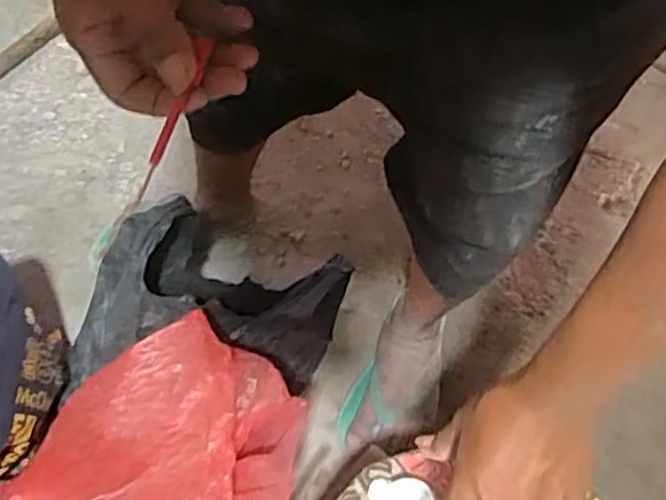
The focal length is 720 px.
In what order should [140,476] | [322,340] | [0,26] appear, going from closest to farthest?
[140,476] → [322,340] → [0,26]

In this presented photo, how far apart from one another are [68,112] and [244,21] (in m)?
0.906

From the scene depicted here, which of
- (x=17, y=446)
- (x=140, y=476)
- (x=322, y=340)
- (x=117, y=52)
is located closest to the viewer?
(x=117, y=52)

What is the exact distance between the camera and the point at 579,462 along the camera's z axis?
0.463 m

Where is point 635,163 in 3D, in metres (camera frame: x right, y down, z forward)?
(0.541, -0.159, 1.274)

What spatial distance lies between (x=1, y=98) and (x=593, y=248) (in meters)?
1.042

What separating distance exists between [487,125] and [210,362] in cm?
36.8

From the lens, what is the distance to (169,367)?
74.9cm

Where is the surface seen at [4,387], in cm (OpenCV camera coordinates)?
(-36.3, 14.6, 82.0)

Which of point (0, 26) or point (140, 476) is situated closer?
point (140, 476)

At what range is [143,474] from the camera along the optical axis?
71.8 cm

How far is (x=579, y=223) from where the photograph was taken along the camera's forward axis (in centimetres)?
123.9

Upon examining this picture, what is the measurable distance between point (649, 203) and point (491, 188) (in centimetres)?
26.2

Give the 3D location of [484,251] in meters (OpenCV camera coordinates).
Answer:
(0.156, -0.001, 0.747)

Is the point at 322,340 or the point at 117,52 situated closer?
the point at 117,52

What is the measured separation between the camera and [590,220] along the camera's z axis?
124.1 cm

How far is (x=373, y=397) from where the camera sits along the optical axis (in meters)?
1.033

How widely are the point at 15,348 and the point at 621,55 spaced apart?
706 millimetres

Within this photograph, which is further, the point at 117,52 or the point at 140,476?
the point at 140,476

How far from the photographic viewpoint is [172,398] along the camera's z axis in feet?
2.412

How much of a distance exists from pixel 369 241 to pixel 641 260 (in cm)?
78.5

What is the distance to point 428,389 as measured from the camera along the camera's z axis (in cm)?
104.6

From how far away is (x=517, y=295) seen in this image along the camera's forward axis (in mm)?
1167
